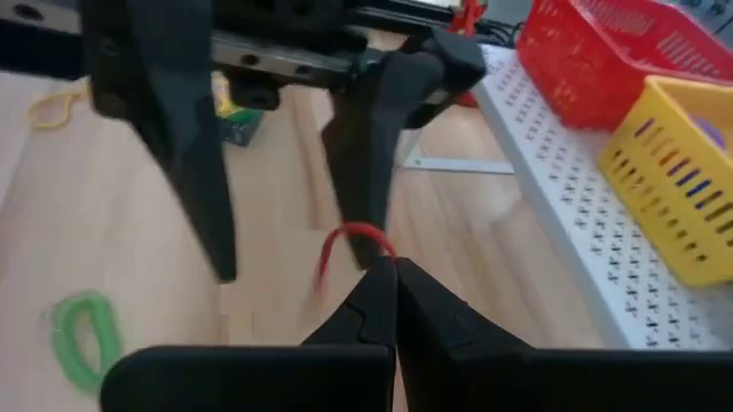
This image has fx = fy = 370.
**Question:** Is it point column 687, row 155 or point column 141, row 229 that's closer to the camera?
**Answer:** point column 687, row 155

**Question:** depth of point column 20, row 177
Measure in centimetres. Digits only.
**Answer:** 26.3

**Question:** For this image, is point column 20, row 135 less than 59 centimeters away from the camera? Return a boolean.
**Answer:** true

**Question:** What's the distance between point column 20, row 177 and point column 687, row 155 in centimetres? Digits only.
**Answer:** 41.5

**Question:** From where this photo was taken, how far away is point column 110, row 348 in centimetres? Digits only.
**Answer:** 22.0

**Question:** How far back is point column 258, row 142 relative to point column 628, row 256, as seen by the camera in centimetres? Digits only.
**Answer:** 15.1

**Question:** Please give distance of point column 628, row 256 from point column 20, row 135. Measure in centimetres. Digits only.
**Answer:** 42.1

